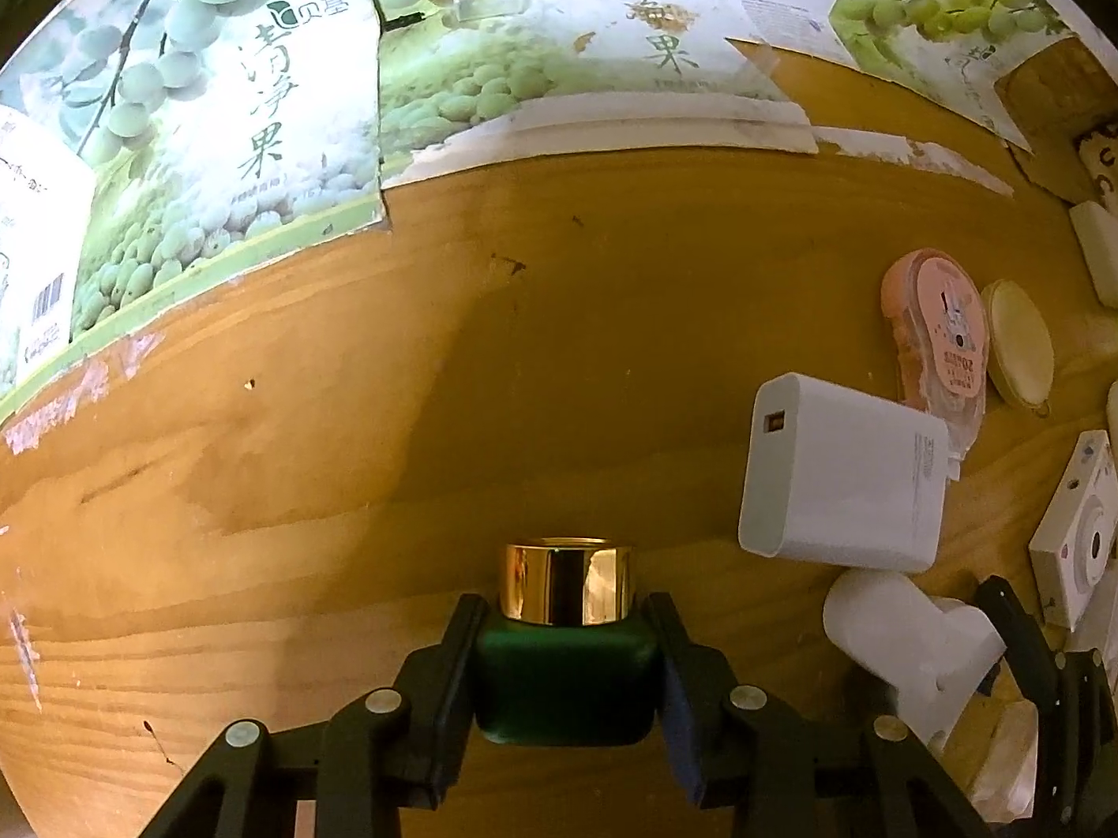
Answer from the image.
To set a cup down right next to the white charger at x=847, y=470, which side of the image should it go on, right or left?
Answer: Right.
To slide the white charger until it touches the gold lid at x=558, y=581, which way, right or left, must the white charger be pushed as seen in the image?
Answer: Left.
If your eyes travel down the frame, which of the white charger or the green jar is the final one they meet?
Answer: The green jar.
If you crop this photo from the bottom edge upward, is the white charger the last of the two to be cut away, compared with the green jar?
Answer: Yes.
